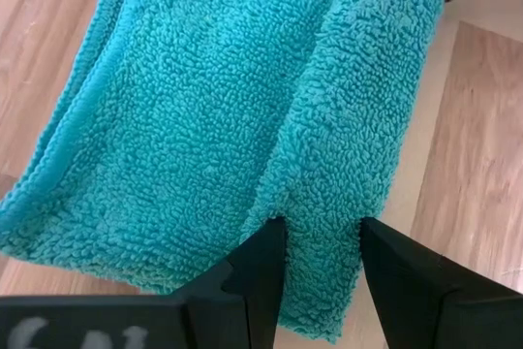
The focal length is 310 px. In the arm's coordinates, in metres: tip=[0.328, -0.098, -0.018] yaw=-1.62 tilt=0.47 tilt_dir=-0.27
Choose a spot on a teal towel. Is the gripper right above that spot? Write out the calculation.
Teal towel: pixel (320, 228)
Going straight down, the gripper lands at: (320, 232)
Gap right in the picture: about -0.001 m
Gap up in the picture: about 0.002 m
Picture right, in the arm's axes = (cos(yaw), sin(yaw)) = (cos(-1.62), sin(-1.62)) = (-0.049, -0.999)
Picture up, in the arm's axes = (-sin(yaw), cos(yaw)) = (0.999, -0.049)
Move = gap right * picture right + gap up * picture up = -0.001 * (-0.049, -0.999) + 0.002 * (0.999, -0.049) = (0.002, 0.001) m
Goal = tip + move = (0.328, -0.098) + (0.002, 0.001) = (0.330, -0.097) m
Length of the move = sqrt(0.002^2 + 0.001^2) = 0.002 m
Lined up (within 0.02 m)? 0.002 < 0.02, so yes
